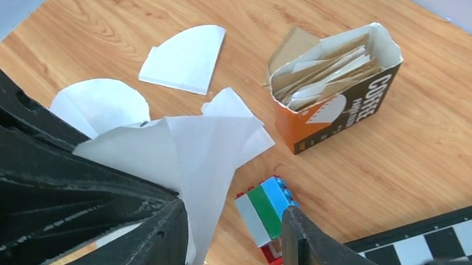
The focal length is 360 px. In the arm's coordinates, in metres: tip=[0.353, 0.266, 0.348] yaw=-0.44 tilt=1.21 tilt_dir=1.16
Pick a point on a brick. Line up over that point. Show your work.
Brick: at (265, 209)
Spot straight below the gripper: (266, 263)
Offset right in the image: about 0.003 m
Offset up in the image: about 0.058 m
Image right, in the arm's axes = (cos(yaw), sin(yaw)) = (cos(-0.44), sin(-0.44)) = (0.905, -0.426)
Image up, in the arm's axes = (-sin(yaw), cos(yaw)) = (0.426, 0.905)
Move = offset right * image right + offset up * image up = 0.003 * (0.905, -0.426) + 0.058 * (0.426, 0.905) = (0.027, 0.051) m
Target = tip + move = (0.353, 0.266) + (0.027, 0.051) = (0.380, 0.317) m
Distance to move = sqrt(0.027^2 + 0.051^2) = 0.058 m
Lined up already (within 0.02 m)? 0.058 >= 0.02, so no
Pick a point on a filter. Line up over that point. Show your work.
Filter: at (198, 151)
Spot straight below the gripper: (266, 263)
Offset right in the image: about -0.012 m
Offset up in the image: about 0.022 m
Image right, in the arm's axes = (cos(yaw), sin(yaw)) = (cos(-0.44), sin(-0.44)) = (0.905, -0.426)
Image up, in the arm's axes = (-sin(yaw), cos(yaw)) = (0.426, 0.905)
Move = offset right * image right + offset up * image up = -0.012 * (0.905, -0.426) + 0.022 * (0.426, 0.905) = (-0.001, 0.025) m
Target = tip + move = (0.353, 0.266) + (-0.001, 0.025) = (0.352, 0.291) m
Distance to move = sqrt((-0.001)^2 + 0.025^2) = 0.025 m
Lined up already (within 0.02 m)? 0.025 >= 0.02, so no
